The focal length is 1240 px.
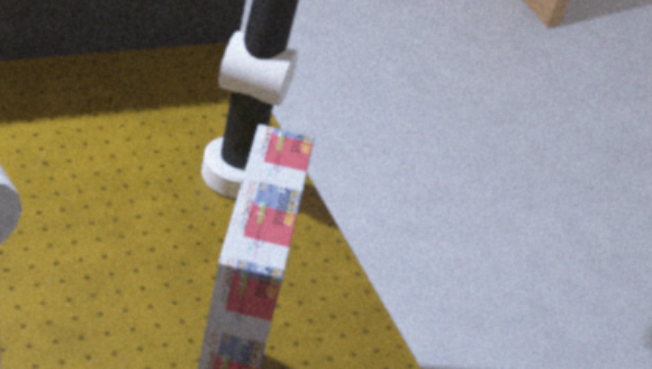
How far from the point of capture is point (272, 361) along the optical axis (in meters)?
1.373

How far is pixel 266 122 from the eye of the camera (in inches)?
59.94

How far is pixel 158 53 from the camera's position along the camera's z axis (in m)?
1.770

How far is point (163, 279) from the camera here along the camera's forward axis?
1.434 m
